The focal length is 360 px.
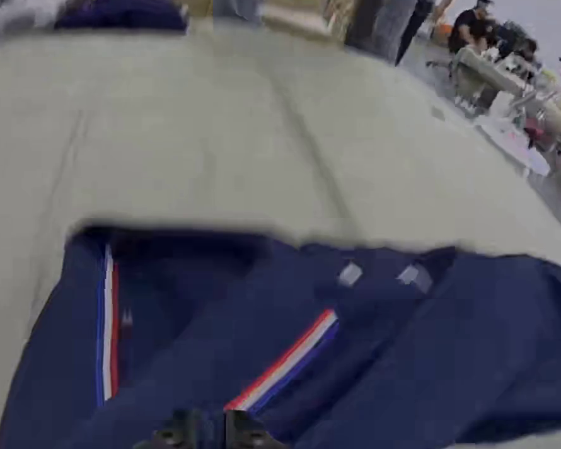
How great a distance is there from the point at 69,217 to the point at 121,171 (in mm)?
74

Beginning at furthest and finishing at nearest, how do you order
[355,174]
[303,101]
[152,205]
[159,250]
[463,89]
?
[463,89] > [303,101] > [355,174] > [152,205] > [159,250]

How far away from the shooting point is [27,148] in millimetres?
292

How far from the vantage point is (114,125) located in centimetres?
35.8

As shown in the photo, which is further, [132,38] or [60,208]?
[132,38]

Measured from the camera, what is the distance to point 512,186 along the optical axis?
0.64 m

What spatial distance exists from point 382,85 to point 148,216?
0.72m

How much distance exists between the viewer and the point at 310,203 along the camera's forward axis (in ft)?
1.15

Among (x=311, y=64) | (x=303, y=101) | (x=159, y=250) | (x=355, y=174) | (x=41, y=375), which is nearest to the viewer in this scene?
(x=41, y=375)

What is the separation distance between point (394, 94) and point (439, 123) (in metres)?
0.12

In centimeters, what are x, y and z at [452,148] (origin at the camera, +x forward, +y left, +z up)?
(64.5, -33.5, 14.9)

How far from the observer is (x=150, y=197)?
0.953ft

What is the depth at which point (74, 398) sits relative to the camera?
0.14 metres

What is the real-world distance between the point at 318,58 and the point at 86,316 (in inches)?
31.58

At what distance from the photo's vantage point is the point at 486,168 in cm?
65.0

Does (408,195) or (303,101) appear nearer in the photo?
(408,195)

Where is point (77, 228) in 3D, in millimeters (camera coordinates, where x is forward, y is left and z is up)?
(235, 148, -1)

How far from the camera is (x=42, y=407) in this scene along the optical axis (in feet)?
0.45

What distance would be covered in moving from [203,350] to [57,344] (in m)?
0.09

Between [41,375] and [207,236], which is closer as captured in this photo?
[41,375]

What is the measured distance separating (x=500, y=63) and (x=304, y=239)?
15.728ft

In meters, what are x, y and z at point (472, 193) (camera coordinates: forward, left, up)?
(0.521, -0.303, 0.053)

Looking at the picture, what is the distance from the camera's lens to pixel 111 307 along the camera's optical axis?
187 mm
